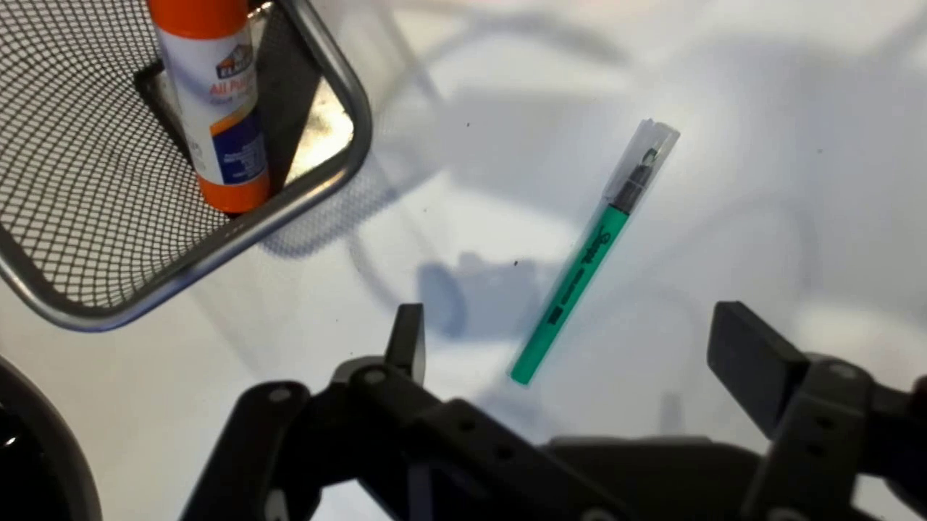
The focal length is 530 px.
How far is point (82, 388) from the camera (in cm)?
25.0
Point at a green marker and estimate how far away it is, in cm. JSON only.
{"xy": [655, 138], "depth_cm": 24.0}
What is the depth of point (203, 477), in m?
0.087
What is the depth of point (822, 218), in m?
0.252
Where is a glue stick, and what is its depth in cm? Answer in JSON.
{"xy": [204, 35], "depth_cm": 15.3}
